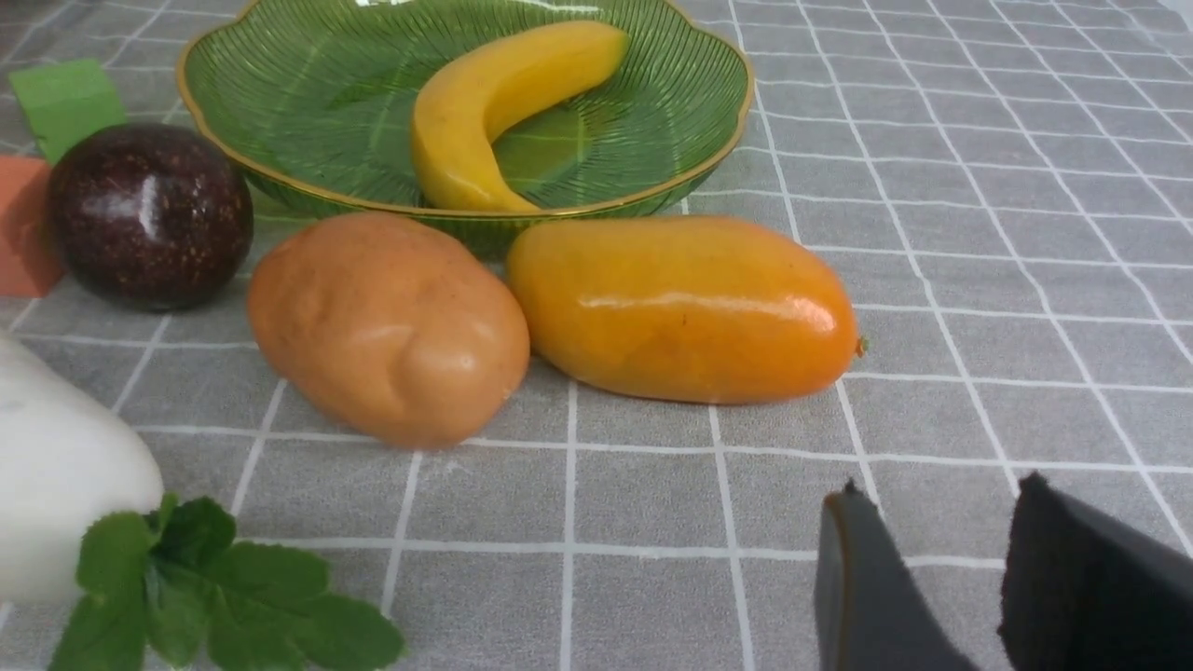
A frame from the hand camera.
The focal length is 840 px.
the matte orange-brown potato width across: 8.5 cm.
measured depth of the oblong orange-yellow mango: 26.3 cm.
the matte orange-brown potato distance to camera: 23.4 cm.
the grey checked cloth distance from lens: 35.6 cm.
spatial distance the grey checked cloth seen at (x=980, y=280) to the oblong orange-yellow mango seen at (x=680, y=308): 16.3 cm.
